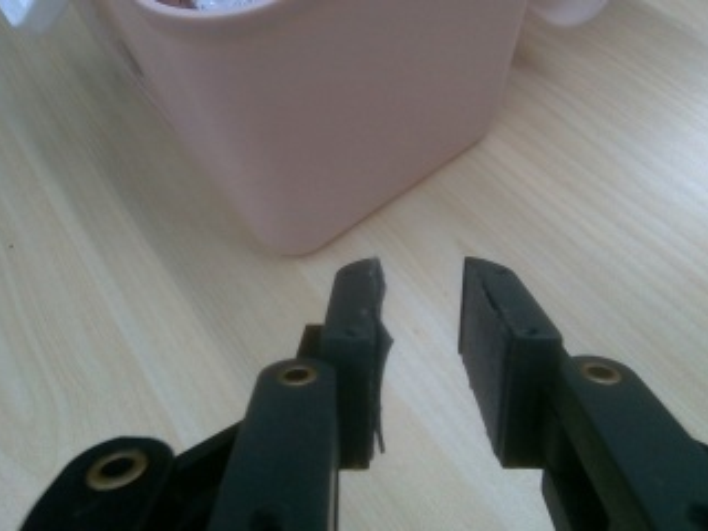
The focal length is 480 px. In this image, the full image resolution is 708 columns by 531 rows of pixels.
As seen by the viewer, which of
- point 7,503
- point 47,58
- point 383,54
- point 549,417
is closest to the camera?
point 549,417

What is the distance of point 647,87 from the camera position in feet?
0.90

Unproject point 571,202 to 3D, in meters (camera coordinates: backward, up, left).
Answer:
(-0.239, 0.032, -0.111)

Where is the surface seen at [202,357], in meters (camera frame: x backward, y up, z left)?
(-0.212, -0.040, 0.065)

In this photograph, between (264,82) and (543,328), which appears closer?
(543,328)

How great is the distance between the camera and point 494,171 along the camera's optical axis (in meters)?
0.25

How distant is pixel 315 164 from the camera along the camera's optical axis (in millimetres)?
188

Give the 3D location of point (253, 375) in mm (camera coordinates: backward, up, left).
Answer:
(-207, -47, 42)

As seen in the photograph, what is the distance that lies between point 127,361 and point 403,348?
4.74 inches

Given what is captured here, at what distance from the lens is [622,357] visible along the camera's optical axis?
19.9 centimetres

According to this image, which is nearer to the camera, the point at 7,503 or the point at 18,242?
the point at 7,503

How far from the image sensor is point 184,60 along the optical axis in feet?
0.43

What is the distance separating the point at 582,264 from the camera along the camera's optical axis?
0.727 feet

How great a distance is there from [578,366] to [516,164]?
7.97 inches

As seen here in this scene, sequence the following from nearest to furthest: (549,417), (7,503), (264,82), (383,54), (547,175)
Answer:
(549,417), (264,82), (383,54), (7,503), (547,175)

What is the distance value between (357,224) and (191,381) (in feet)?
0.34

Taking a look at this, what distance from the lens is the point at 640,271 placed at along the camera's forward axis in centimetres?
21.8

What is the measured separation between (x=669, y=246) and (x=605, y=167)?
53 mm

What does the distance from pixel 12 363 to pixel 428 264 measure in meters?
0.19

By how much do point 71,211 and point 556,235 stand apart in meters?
0.25

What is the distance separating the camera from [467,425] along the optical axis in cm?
19.0

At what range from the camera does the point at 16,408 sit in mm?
207
